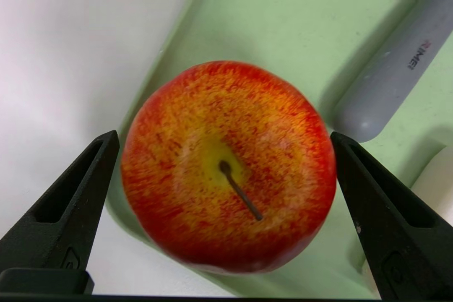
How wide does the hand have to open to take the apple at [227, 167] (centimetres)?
6.7 centimetres
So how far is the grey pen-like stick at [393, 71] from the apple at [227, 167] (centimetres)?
About 9.4 centimetres.
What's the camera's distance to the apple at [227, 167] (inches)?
Depth: 3.5 inches.
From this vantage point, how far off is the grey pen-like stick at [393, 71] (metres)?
Its depth is about 0.121 metres.
